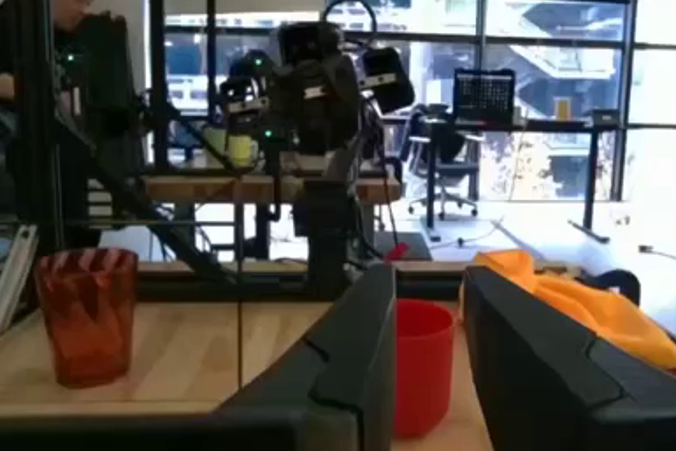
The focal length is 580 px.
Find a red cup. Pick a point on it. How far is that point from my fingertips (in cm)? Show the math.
Where the fingertips would meet: pixel (445, 289), depth ≈ 10.9 cm
Red cup: pixel (424, 318), depth ≈ 51.0 cm
Ahead = object depth - fingertip depth = 51.0 - 10.9 = 40.1 cm
Right of the fingertips ≈ 2.0 cm
Down from the fingertips ≈ 9.4 cm
Straight-line distance = √(ahead² + right² + down²) = √(40.1² + 2.0² + 9.4²) = 41.2 cm
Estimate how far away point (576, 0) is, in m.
4.61
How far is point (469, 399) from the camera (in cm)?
52.5
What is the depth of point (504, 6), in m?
4.63
